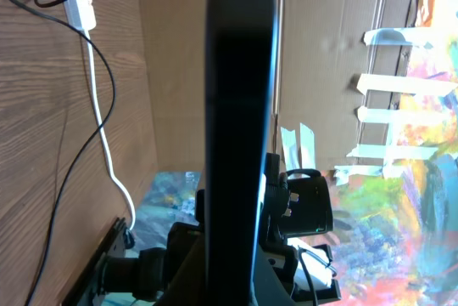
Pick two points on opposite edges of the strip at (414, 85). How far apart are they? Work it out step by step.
True span ~ 34.4 cm
Opposite edges: (357, 84), (456, 86)
Span in the image = sqrt((456 - 357)**2 + (86 - 84)**2) = 99 px
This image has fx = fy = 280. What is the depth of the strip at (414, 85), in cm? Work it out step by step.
Depth = focal length * true span / span in the image = 280 * 34.4 / 99 = 97.3 cm
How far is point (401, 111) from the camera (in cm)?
95.7
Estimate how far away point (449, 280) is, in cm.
121.6
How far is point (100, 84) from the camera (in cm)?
58.1
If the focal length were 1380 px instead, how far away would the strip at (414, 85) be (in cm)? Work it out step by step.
Depth = focal length * true span / span in the image = 1380 * 34.4 / 99 = 479.5 cm
